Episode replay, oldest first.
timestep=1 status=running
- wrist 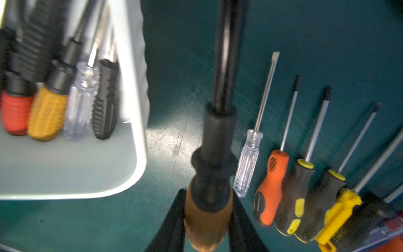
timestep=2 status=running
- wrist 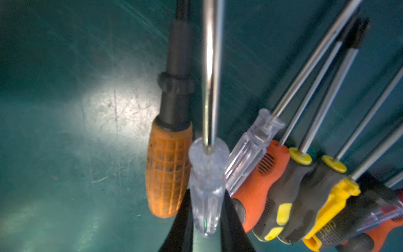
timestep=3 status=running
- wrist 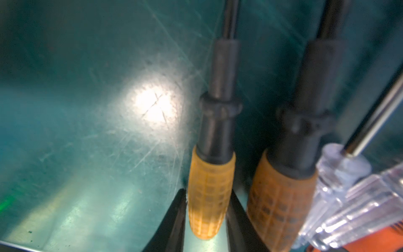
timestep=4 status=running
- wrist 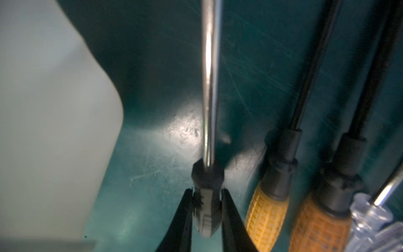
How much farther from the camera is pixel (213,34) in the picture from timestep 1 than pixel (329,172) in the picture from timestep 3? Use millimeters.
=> 62 millimetres
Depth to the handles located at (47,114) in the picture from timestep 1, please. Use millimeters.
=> 121 millimetres
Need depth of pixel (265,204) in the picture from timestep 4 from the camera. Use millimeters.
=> 88 millimetres
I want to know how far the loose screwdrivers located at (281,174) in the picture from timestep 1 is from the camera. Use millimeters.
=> 142 millimetres
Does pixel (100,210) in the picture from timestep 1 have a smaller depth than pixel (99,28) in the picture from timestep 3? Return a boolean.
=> False
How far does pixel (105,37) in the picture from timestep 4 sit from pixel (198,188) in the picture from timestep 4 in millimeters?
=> 100 millimetres
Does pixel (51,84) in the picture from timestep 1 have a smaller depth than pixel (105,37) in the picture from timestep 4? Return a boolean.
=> False
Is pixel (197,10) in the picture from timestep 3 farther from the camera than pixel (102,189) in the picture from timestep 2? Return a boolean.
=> False
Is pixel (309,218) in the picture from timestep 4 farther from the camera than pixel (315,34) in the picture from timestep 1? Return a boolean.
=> False
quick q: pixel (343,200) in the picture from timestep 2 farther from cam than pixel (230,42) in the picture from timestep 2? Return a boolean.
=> True
